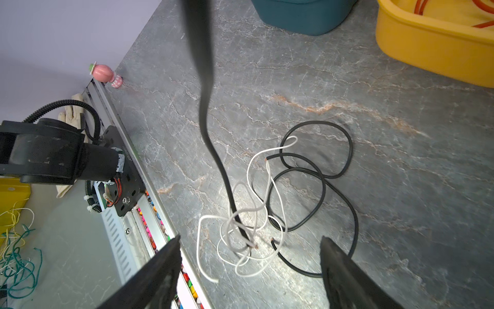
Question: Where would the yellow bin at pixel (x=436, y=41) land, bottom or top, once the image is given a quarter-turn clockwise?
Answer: Bottom

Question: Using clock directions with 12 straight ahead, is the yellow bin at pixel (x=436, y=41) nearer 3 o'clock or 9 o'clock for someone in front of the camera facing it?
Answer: 9 o'clock

